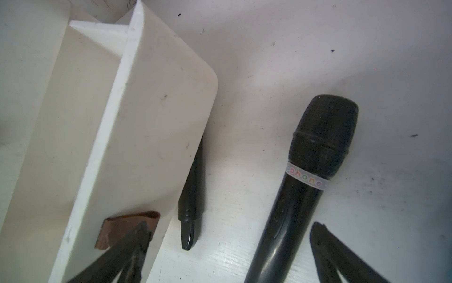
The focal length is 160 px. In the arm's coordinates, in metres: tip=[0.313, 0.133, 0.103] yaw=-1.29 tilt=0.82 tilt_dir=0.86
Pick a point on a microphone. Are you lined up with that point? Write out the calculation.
Microphone: at (293, 215)
Spot straight below the gripper: (272, 205)
Gap right in the image ≈ 0.027 m
Gap up in the image ≈ 0.000 m
Image right, in the arm's axes = (cos(yaw), sin(yaw)) = (cos(-1.29), sin(-1.29)) = (0.277, -0.961)
Image up, in the arm's axes = (-sin(yaw), cos(yaw)) = (0.961, 0.277)
Move = gap right * image right + gap up * image up = 0.027 * (0.277, -0.961) + 0.000 * (0.961, 0.277) = (0.007, -0.026) m
New position = tip + move = (0.313, 0.133) + (0.007, -0.026) = (0.320, 0.107) m
Distance to move = sqrt(0.007^2 + (-0.026)^2) = 0.027 m
Lined up (within 0.02 m)? 0.027 >= 0.02, so no
